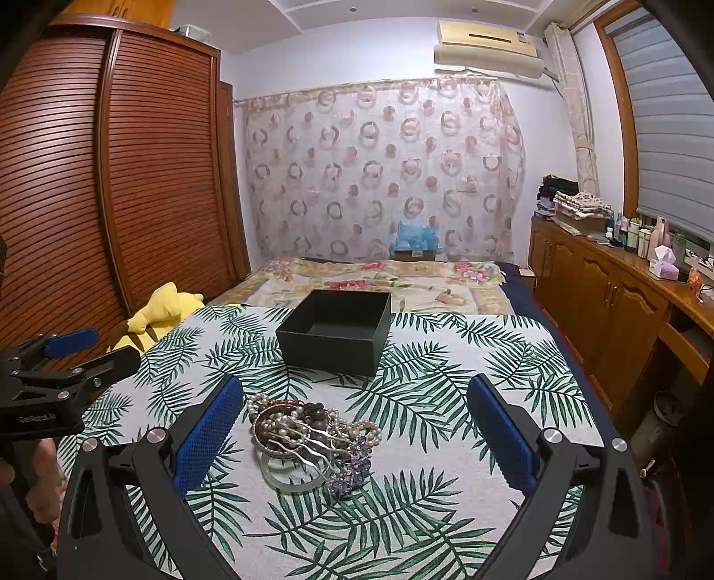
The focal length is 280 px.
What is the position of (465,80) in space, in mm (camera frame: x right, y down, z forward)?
(844, -1697, 1479)

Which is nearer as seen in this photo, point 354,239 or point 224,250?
point 224,250

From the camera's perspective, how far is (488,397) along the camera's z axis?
89 millimetres

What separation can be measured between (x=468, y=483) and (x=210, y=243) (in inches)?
56.36

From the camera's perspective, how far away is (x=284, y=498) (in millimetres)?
190

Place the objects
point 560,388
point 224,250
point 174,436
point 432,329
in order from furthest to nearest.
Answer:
point 224,250, point 432,329, point 560,388, point 174,436

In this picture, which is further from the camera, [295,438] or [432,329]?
[432,329]

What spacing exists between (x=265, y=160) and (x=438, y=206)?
149.9 centimetres

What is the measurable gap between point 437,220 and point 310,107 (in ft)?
4.563

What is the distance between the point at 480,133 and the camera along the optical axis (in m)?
1.649

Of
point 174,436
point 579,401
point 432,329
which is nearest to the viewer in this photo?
point 174,436

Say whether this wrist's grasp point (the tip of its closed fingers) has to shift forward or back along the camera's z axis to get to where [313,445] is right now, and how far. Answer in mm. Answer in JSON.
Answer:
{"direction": "forward", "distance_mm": 100}

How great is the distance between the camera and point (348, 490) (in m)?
0.190

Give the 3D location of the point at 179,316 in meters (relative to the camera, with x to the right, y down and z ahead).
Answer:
(-0.522, 0.045, 0.695)

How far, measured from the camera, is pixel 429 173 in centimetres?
190.2

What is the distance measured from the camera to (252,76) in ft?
5.672

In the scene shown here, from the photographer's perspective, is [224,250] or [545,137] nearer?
[224,250]

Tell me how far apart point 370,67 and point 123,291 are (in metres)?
2.229

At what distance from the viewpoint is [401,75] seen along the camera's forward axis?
158.6cm

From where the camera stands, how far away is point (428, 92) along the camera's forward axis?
5.263 ft

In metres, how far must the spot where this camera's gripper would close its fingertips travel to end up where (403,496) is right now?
0.147

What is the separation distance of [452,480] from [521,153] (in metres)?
2.278

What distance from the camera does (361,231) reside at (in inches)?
86.26

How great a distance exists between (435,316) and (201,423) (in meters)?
0.416

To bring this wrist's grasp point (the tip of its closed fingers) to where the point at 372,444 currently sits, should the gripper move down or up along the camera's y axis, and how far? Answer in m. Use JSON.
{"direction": "down", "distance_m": 0.102}

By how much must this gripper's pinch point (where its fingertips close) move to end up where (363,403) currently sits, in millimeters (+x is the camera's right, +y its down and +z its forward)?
(8, 78, 165)

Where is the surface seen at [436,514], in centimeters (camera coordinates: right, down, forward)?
(6.6, 17.4, 16.7)
